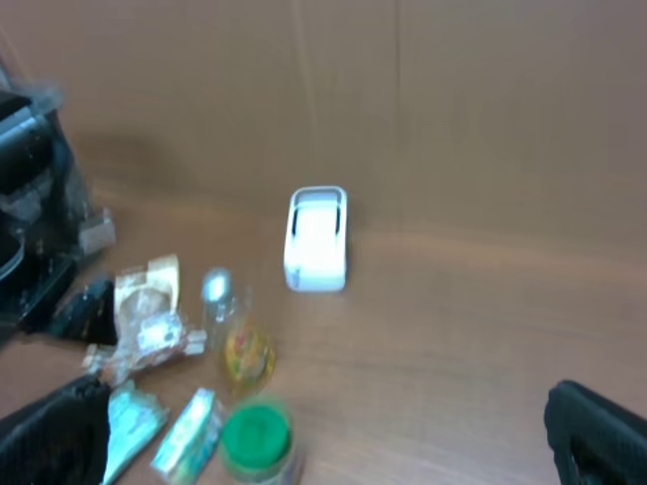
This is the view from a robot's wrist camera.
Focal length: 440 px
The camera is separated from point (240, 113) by 73 centimeters.
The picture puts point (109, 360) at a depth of 56 centimeters.
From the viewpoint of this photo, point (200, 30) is 66 centimeters away.
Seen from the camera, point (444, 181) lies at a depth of 66 centimeters.
